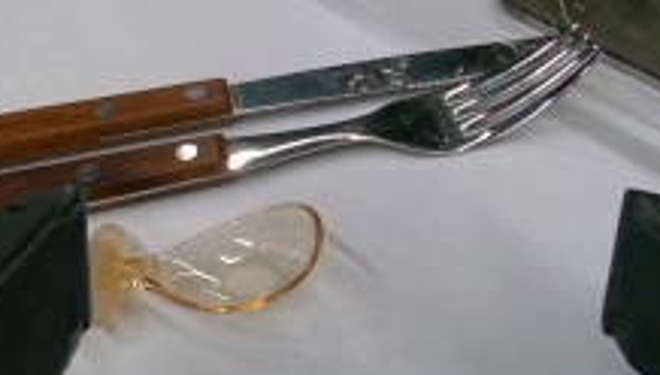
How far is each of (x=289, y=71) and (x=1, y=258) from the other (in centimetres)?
14.4

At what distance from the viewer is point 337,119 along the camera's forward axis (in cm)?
19.2

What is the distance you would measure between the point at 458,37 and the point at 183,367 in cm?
13.3

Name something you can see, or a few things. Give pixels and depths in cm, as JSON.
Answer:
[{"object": "wood-handled knife", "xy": [246, 95], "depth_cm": 19.2}, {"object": "wood-handled fork", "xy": [277, 152], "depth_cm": 17.8}, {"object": "translucent amber spoon", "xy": [225, 261], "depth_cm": 15.9}]

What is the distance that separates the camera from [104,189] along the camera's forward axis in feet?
0.555

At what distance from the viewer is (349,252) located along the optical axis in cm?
16.4

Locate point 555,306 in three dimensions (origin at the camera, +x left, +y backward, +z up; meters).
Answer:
(-0.050, -0.152, -0.027)

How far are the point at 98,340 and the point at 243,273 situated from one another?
0.037 metres

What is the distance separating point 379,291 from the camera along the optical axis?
0.157m

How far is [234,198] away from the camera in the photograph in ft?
0.576

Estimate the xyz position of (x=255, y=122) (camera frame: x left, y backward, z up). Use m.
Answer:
(0.022, -0.192, 0.019)

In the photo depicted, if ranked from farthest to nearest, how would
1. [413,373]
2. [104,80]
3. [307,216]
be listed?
[104,80], [307,216], [413,373]

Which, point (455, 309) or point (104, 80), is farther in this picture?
point (104, 80)

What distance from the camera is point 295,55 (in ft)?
0.689

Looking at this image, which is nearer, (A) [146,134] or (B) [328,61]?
(A) [146,134]

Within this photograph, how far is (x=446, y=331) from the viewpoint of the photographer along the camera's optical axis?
0.150 metres

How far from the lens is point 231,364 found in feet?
0.479

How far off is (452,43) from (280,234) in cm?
9.1
